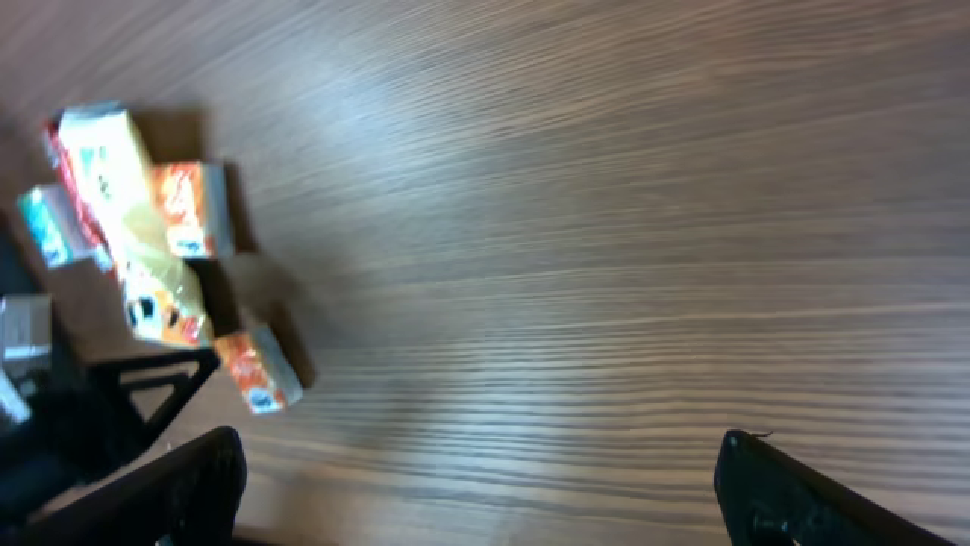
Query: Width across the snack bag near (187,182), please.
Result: 5.1 cm
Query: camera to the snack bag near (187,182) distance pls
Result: 37.0 cm
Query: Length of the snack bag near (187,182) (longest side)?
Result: 7.3 cm
